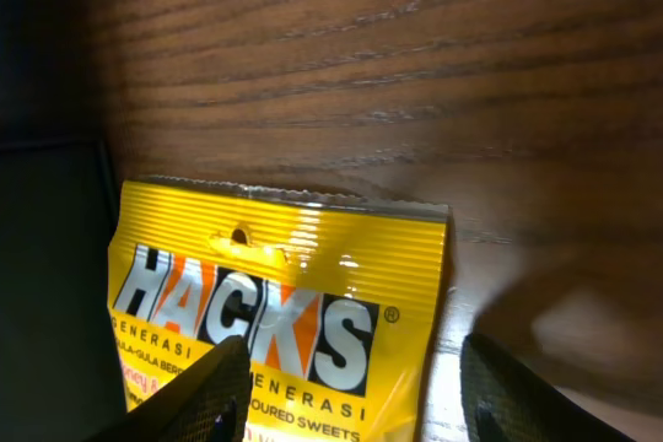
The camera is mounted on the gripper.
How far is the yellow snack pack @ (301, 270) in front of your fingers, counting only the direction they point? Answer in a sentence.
Looking down the gripper's axis, the fingertips are behind the yellow snack pack @ (301, 270) by 13 mm.
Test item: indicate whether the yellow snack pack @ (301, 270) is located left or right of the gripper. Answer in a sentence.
To grasp the yellow snack pack @ (301, 270), the jaws have to slide left.
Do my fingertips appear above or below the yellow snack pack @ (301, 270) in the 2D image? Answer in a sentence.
In the 2D image, the fingertips are below the yellow snack pack @ (301, 270).
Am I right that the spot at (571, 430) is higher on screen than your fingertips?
No.
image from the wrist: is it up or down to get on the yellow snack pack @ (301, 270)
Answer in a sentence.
The gripper, to aim squarely at the yellow snack pack @ (301, 270), must move in the image up.
